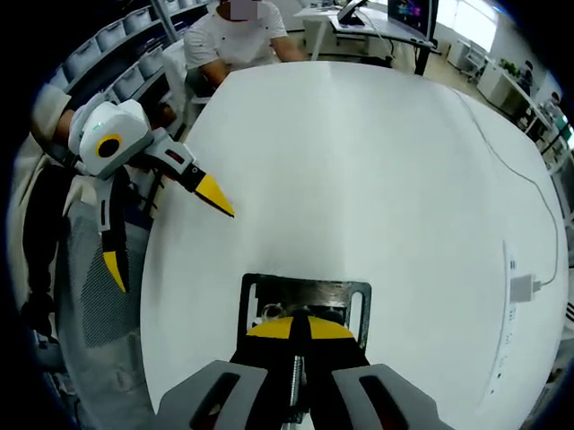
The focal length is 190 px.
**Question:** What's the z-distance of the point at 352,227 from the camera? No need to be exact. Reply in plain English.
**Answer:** 21cm or so.

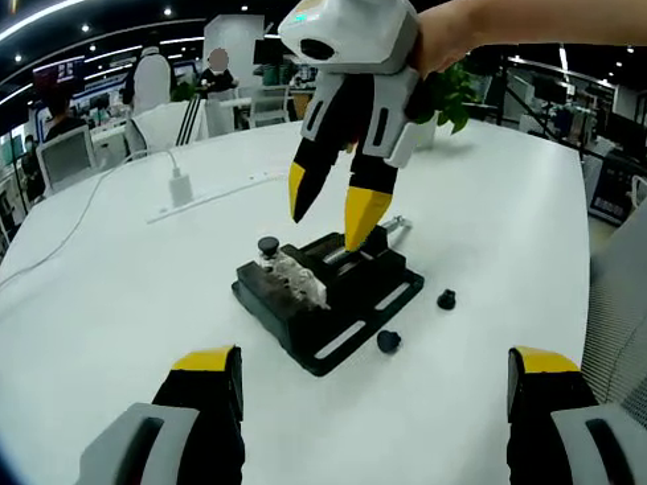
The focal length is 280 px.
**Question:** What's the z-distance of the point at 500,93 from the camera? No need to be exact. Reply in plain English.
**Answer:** 149cm or so.

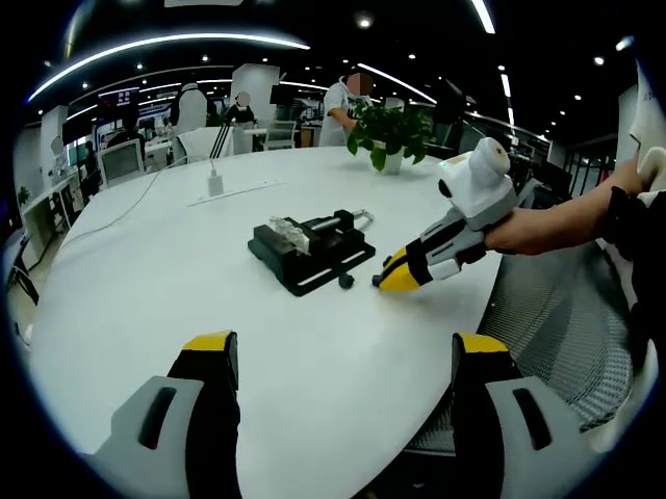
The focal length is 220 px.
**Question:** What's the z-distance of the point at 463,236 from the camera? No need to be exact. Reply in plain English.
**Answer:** 20cm or so.

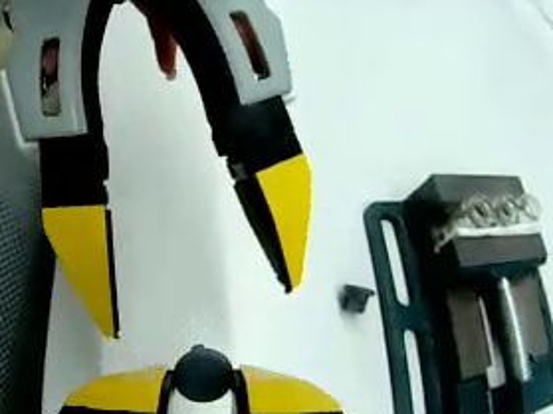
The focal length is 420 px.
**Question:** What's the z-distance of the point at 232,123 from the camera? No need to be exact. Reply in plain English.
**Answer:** 14cm or so.

